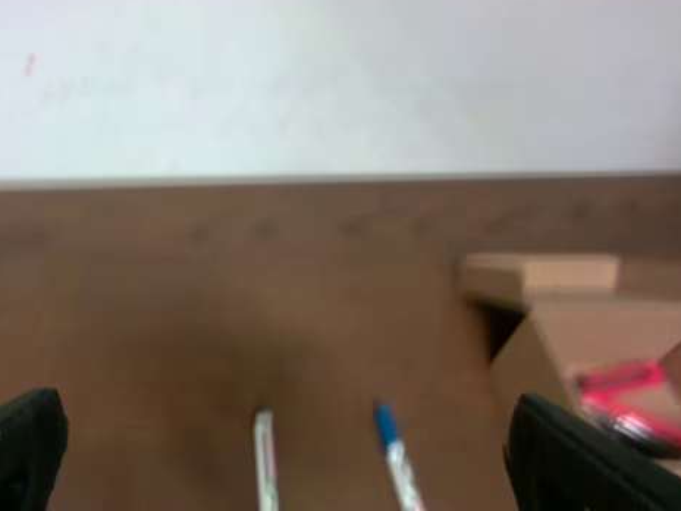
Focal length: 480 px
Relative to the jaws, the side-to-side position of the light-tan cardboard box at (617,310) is 300 millimetres to the right.
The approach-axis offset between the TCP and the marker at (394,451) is 228 millimetres.
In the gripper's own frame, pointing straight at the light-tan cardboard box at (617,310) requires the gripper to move down.
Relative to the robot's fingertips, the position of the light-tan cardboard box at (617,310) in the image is higher.
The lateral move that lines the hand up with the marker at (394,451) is 100 millimetres to the right.
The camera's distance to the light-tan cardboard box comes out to 423 millimetres.
